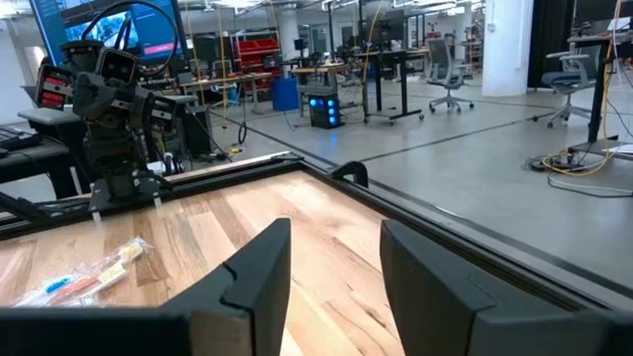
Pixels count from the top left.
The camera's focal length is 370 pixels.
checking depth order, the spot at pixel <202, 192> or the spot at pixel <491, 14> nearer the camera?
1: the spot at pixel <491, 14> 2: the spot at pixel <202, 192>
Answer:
2
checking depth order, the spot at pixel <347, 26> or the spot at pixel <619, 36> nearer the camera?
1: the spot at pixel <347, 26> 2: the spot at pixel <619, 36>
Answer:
2
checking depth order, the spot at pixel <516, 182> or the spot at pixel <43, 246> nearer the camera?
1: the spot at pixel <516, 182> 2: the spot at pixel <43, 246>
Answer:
2
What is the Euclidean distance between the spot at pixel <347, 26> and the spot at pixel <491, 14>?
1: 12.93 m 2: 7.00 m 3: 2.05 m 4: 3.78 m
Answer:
3
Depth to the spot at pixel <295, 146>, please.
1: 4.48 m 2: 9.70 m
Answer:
1
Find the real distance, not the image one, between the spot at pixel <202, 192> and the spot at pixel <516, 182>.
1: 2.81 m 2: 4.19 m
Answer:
1
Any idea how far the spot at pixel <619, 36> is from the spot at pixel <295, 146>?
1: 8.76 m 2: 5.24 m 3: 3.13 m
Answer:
3
